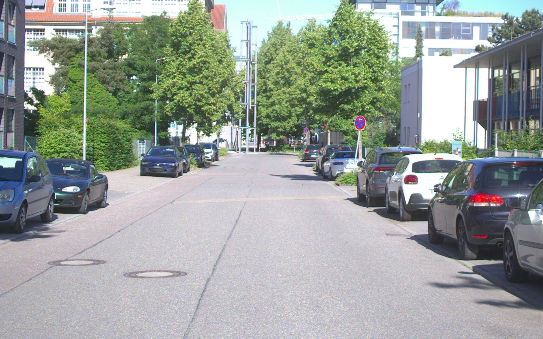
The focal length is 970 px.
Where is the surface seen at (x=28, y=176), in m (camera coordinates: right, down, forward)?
(-4.46, 0.19, 17.92)

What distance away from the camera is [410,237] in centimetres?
1824

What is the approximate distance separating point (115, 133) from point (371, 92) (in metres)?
15.0

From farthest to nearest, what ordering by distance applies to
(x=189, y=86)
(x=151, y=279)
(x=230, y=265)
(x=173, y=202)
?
(x=189, y=86)
(x=173, y=202)
(x=230, y=265)
(x=151, y=279)

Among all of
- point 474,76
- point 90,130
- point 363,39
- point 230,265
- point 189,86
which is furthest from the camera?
point 474,76

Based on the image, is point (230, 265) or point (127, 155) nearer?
point (230, 265)

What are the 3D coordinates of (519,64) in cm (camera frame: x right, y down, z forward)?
(1374, -557, 5343)

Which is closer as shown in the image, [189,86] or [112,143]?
[112,143]

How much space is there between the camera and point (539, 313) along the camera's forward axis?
965cm

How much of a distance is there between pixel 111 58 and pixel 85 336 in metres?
64.4

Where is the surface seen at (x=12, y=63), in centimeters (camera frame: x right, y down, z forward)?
(-1376, -546, 5184)

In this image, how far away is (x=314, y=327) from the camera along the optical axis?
342 inches

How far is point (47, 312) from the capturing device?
931 cm

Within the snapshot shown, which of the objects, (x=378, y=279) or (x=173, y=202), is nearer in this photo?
(x=378, y=279)

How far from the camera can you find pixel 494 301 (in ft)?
33.8

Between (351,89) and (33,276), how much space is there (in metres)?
28.9

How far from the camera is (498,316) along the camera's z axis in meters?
9.45

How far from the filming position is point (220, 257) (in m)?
14.1

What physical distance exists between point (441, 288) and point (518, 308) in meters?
1.42

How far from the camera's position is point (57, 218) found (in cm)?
1981

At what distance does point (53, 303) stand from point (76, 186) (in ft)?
41.7

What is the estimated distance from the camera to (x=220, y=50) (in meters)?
57.2

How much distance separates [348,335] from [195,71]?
49010 mm
